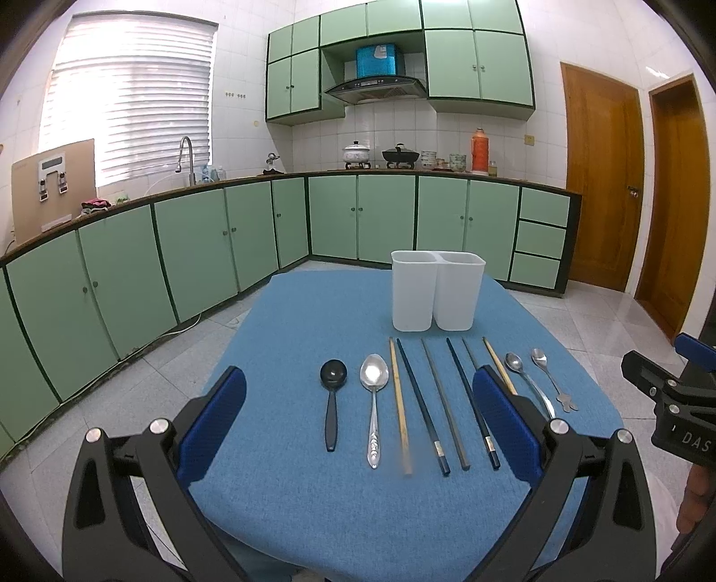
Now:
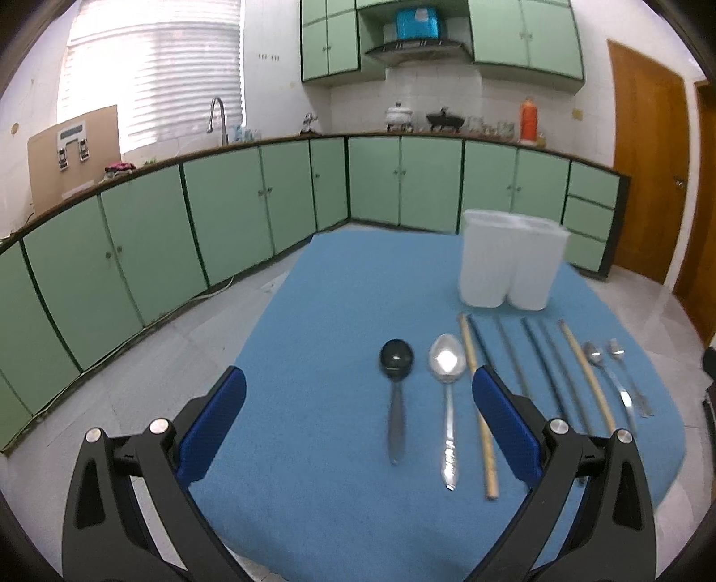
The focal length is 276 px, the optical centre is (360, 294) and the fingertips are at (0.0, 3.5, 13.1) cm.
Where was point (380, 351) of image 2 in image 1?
[320, 369]
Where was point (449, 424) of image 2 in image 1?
[373, 421]
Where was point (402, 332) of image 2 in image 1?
[339, 354]
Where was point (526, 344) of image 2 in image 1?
[449, 358]
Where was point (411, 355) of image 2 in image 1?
[344, 371]
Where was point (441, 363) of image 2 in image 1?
[369, 376]
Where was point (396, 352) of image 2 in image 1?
[333, 369]
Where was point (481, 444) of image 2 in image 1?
[399, 435]
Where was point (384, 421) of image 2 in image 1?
[322, 420]
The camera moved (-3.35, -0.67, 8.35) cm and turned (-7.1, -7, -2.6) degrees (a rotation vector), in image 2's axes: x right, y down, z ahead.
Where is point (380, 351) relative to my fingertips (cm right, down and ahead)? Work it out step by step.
Same point in image 1: (320, 369)
Lens distortion: small
Without the rotation = (320, 369) rotated by (7.1, 7, 2.6) degrees = (352, 332)
Parallax in x = 352 - 380 = -28 px
Pixels from centre = 352 - 360 = -8 px
Depth = (focal length * move right - pixels from centre * move ahead) / parallax = (276 * (-3.35) - (-8) * 8.35) / (-28) = (-924.6 - (-66.8)) / (-28) = -857.8 / (-28) = 30.6 cm
Right of the camera: about 2.3 cm
Down from the camera: about 6.5 cm
Offset = (right, down, depth) - fingertips = (2.3, 6.5, 30.6) - (0.0, 3.5, 13.1) = (2.3, 3.0, 17.5) cm
If I closed now, would that point be between the fingertips? no
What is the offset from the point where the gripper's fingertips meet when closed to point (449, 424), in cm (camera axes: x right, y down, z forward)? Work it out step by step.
Same point in image 1: (373, 421)
Lens distortion: too large to triangulate
Depth: about 21.6 cm
Right of the camera: about 7.9 cm
Down from the camera: about 11.6 cm
Offset = (right, down, depth) - fingertips = (7.9, 11.6, 21.6) - (0.0, 3.5, 13.1) = (7.9, 8.1, 8.5) cm
If I closed now, would that point be between the fingertips? no
